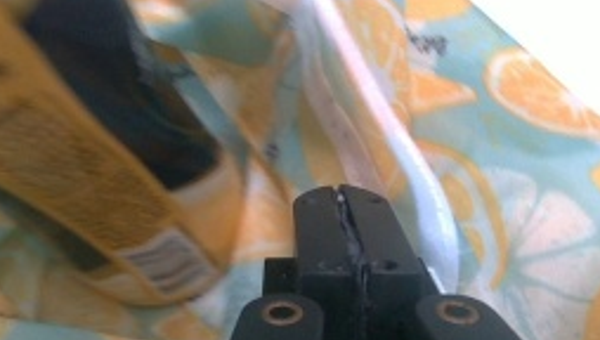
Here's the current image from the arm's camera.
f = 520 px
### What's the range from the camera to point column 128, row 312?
0.146 m

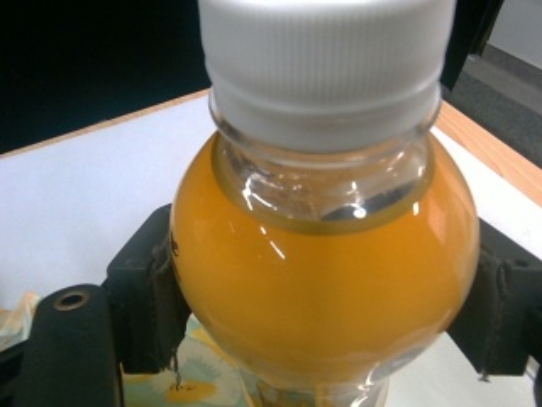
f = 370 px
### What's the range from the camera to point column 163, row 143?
0.386 m

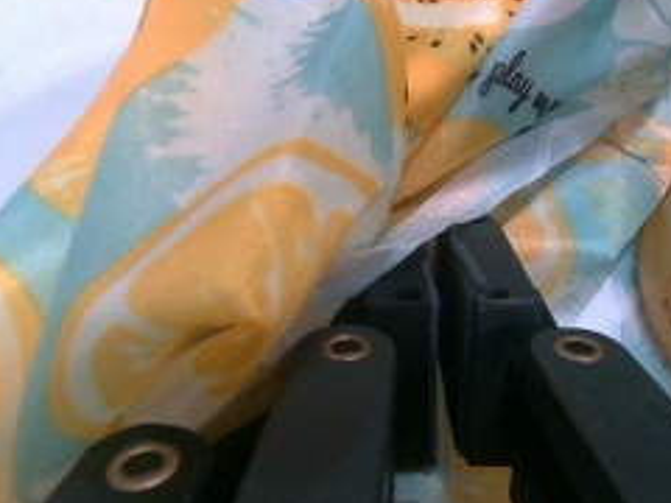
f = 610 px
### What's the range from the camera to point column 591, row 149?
0.125 m

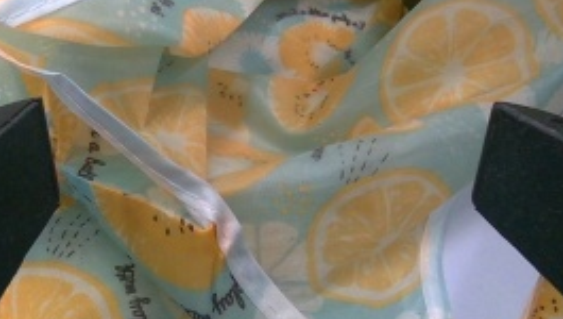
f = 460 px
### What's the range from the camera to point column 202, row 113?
0.143 m

